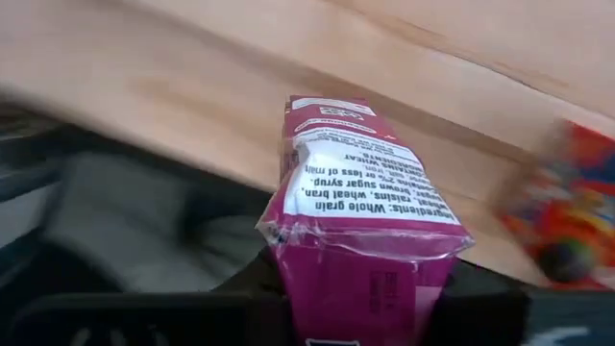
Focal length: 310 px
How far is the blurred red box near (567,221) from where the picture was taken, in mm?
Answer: Depth: 159 millimetres.
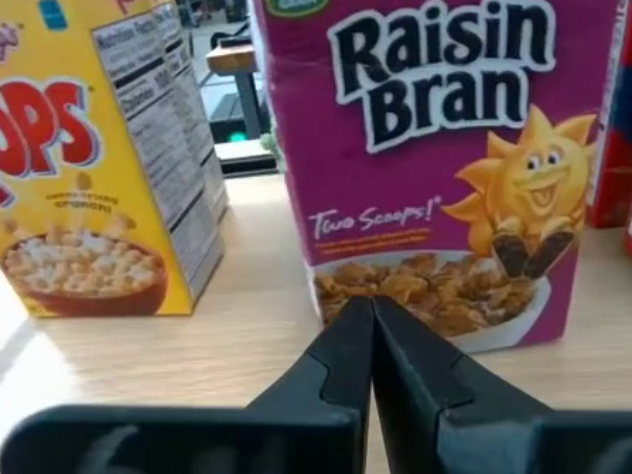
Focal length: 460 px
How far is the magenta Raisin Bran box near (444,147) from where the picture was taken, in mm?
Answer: Depth: 104 millimetres.
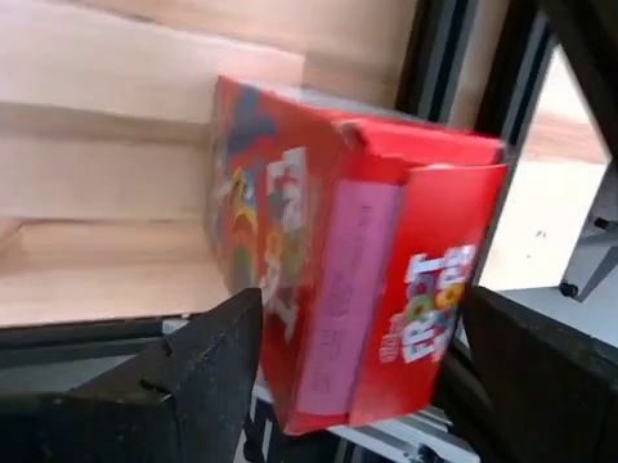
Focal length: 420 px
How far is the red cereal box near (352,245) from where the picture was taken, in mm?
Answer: Depth: 80 millimetres.
